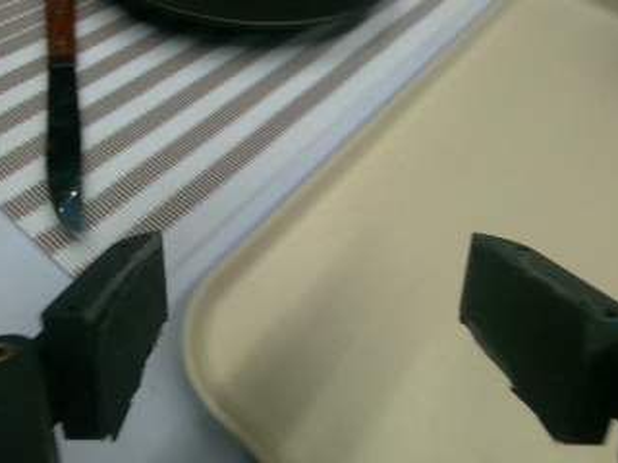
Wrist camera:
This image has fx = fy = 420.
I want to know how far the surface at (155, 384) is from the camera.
Looks like 138 mm.
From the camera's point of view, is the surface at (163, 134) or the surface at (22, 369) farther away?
the surface at (163, 134)
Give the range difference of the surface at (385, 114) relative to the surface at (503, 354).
The surface at (385, 114) is 120 mm farther back.
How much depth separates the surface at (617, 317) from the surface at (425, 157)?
Around 142 mm deeper.
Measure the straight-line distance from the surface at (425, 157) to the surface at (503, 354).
Somewhere around 139 mm.
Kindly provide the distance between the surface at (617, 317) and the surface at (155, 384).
Straight line: 128 mm.
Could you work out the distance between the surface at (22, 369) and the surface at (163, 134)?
Just about 154 mm.
